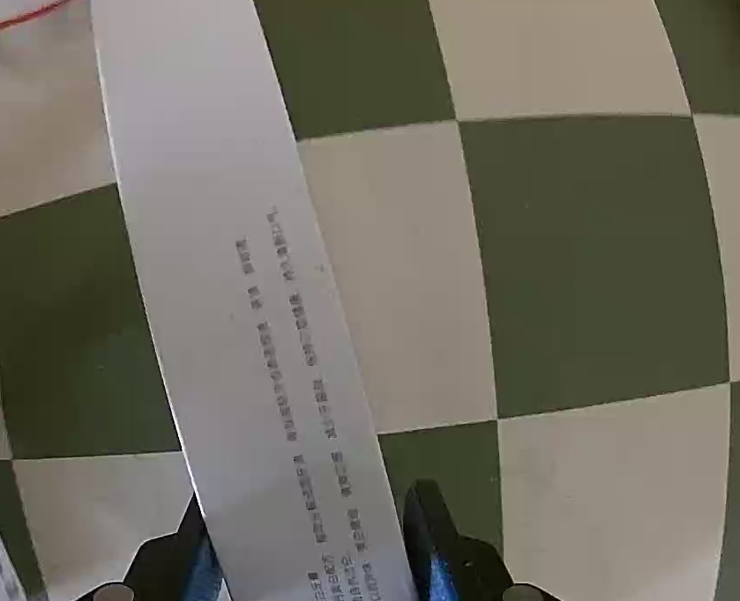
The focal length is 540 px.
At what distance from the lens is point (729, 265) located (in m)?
0.223

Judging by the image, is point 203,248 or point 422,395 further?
point 422,395

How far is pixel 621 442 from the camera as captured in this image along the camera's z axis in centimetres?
22.1

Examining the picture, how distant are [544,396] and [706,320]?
9.1 cm

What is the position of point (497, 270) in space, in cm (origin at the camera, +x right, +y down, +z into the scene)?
(5.3, -1.3, 22.4)

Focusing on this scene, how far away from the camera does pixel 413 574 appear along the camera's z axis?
94 mm

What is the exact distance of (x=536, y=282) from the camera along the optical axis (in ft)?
0.734

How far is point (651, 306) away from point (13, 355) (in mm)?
306

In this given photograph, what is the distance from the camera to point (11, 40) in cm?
23.6

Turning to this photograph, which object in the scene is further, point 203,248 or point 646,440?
point 646,440

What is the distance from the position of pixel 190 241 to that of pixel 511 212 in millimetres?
163

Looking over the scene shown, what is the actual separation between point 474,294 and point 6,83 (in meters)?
0.269

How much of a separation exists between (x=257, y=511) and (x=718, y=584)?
10.56 inches

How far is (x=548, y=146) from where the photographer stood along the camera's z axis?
0.740 feet

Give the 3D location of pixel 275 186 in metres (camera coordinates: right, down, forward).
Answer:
(-0.017, -0.021, 0.096)

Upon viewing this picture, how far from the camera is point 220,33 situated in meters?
0.096

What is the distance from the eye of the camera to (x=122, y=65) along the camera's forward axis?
0.312ft

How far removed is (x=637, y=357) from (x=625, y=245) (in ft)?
0.162

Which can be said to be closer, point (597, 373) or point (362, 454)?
point (362, 454)

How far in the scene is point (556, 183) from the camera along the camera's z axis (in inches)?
8.85

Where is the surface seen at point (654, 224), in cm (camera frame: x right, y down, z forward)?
(13.0, -3.7, 22.4)
